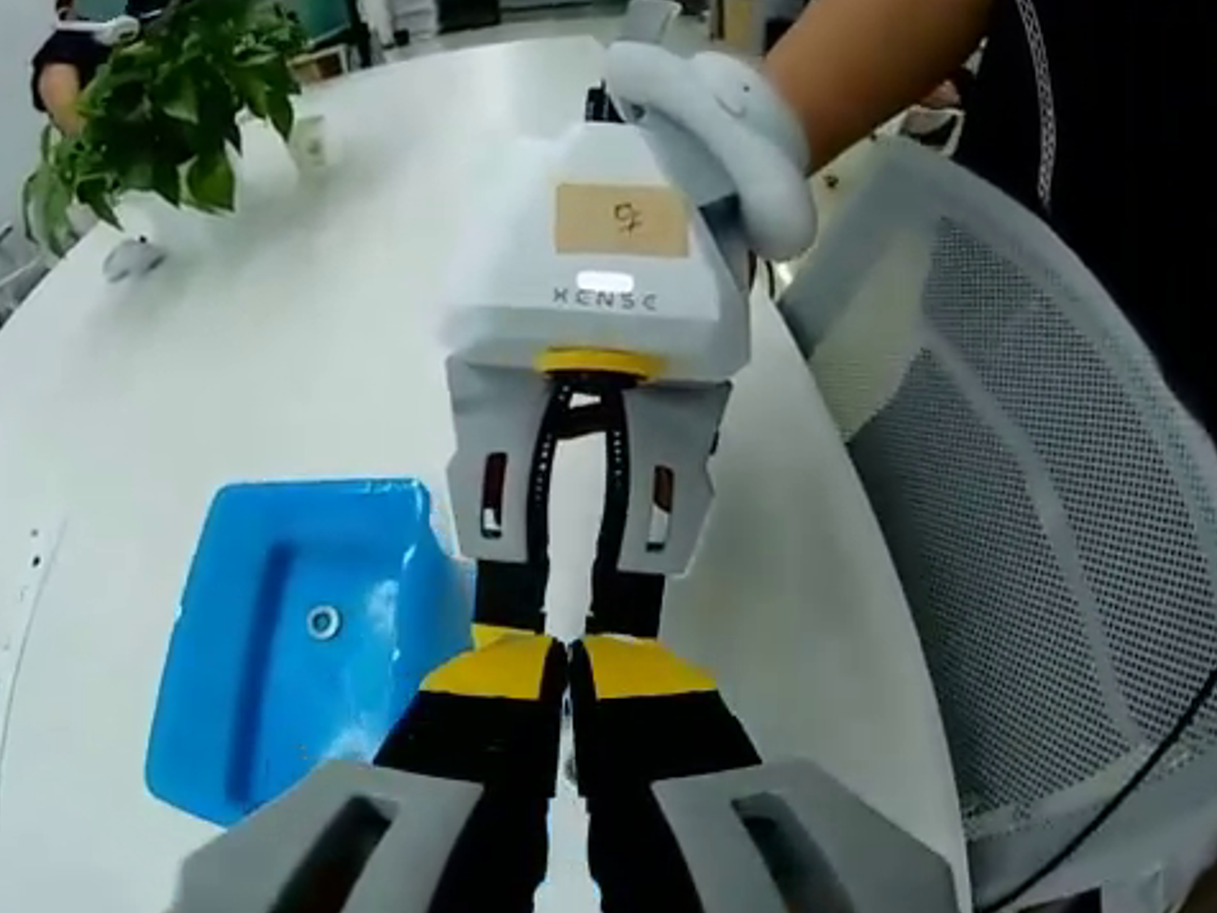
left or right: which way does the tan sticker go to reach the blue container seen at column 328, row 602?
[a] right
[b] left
b
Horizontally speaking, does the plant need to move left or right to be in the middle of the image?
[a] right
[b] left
a
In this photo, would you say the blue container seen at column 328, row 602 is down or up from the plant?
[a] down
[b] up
a
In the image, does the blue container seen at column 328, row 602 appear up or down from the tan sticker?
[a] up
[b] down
b
